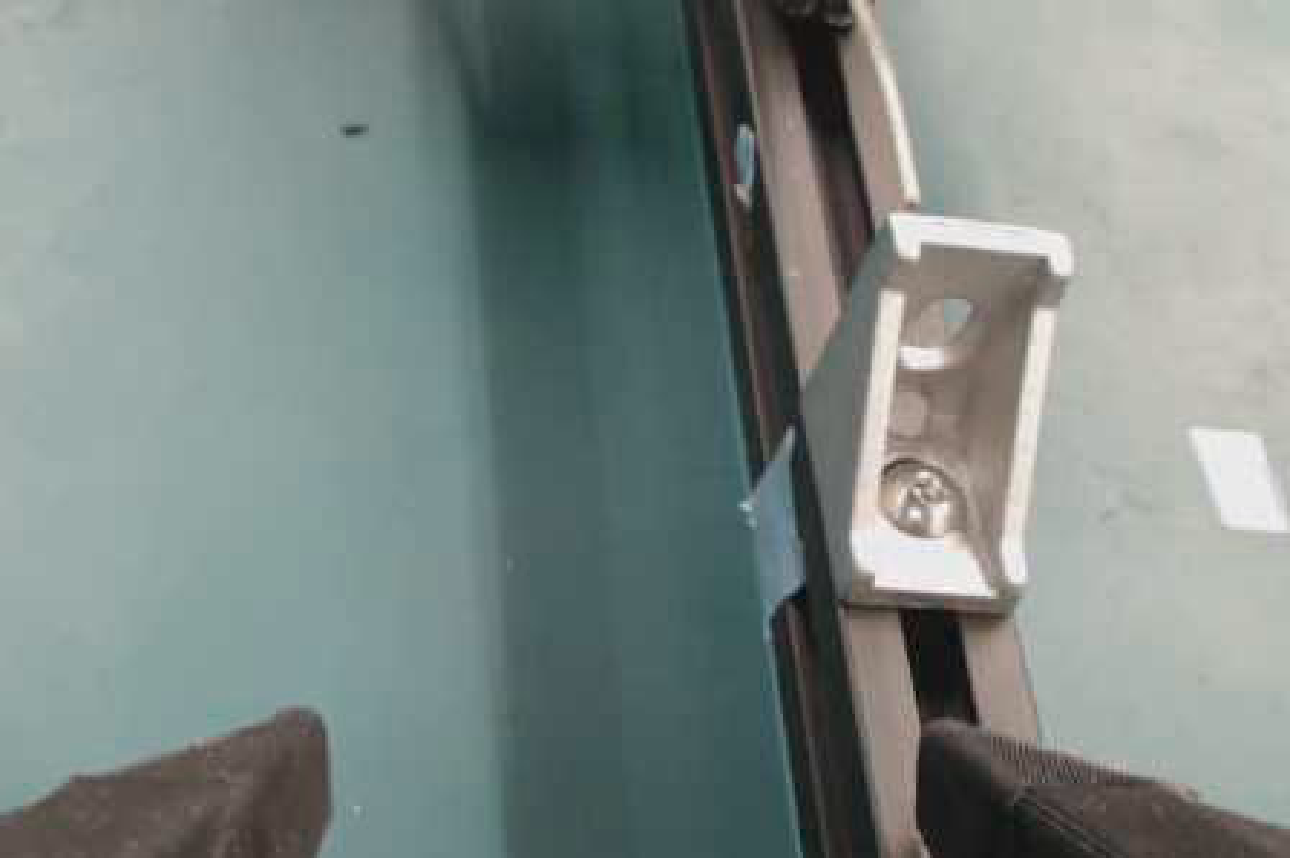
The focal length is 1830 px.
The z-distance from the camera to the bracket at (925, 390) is 19.2 centimeters.
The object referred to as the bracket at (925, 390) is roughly 3.7 centimeters long.
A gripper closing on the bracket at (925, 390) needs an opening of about 2.4 centimeters.
